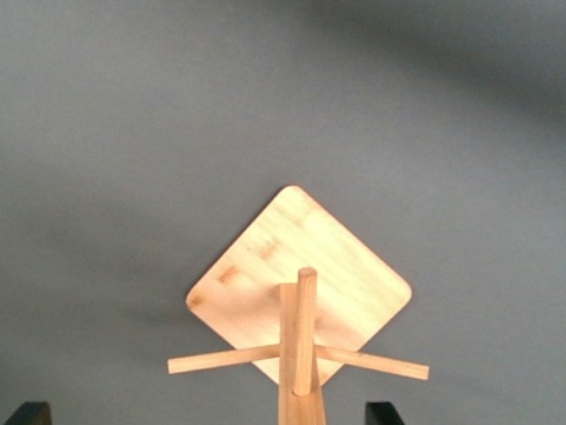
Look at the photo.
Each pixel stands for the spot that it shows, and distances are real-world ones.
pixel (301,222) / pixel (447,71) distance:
19 cm
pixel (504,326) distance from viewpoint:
54 cm
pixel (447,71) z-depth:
51 cm
